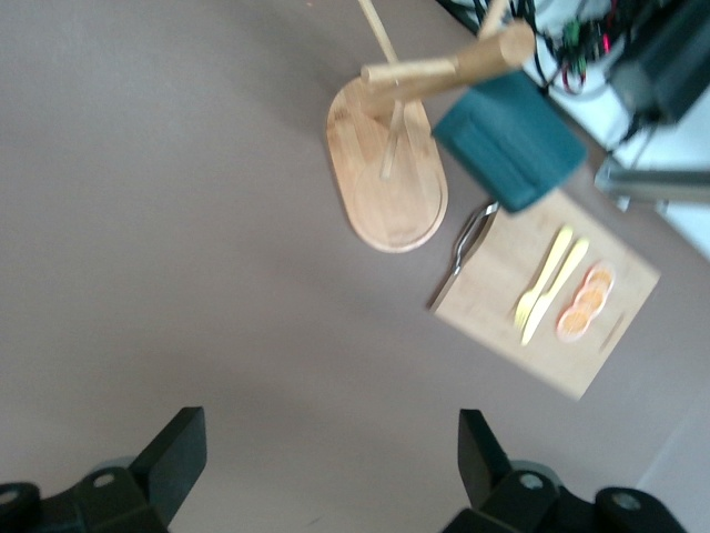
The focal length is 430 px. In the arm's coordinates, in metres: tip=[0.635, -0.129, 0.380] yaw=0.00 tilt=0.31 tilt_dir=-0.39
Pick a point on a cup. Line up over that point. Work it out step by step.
Cup: at (507, 143)
Where the gripper would land: (260, 262)
Gap right in the image ≈ 0.159 m
Gap up in the image ≈ 0.118 m
Image right, in the arm's axes = (cos(yaw), sin(yaw)) = (cos(0.00), sin(0.00)) = (1.000, 0.000)
Image up, in the arm's axes = (-sin(yaw), cos(yaw)) = (0.000, 1.000)
Move = gap right · image right + gap up · image up = 0.159 · (1.000, 0.000) + 0.118 · (0.000, 1.000) = (0.159, 0.118) m
New position = tip + move = (0.635, -0.129) + (0.159, 0.118) = (0.794, -0.011) m
Distance to move = √(0.159² + 0.118²) = 0.198 m
Lined up to begin with (within 0.02 m)? 0.198 ≥ 0.02, so no
